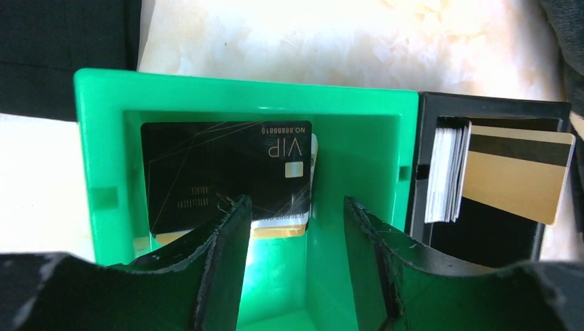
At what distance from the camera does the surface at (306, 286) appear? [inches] 8.3 inches.
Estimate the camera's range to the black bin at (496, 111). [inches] 5.8 inches.
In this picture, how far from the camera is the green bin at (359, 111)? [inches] 4.5 inches.
